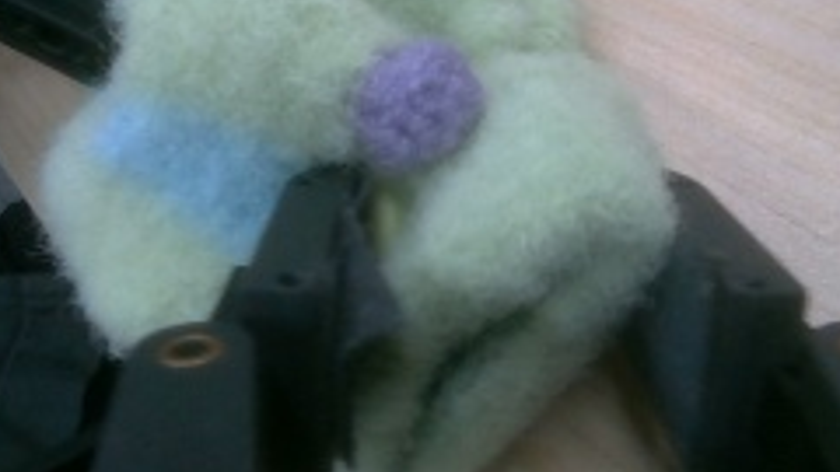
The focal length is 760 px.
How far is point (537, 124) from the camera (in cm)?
8.6
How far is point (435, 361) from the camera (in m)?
0.09
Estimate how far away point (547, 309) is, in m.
0.08
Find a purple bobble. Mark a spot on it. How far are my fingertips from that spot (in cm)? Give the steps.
Where the fingertips would meet: pixel (475, 215), depth ≈ 11.2 cm
Purple bobble: pixel (418, 96), depth ≈ 8.7 cm
Forward = object depth - fingertip depth = 8.7 - 11.2 = -2.5 cm
Right of the fingertips ≈ -0.8 cm
Down from the fingertips ≈ -1.5 cm
Straight-line distance = sqrt(forward^2 + right^2 + down^2) = sqrt((-2.5)^2 + (-0.8)^2 + (-1.5)^2) = 3.0 cm
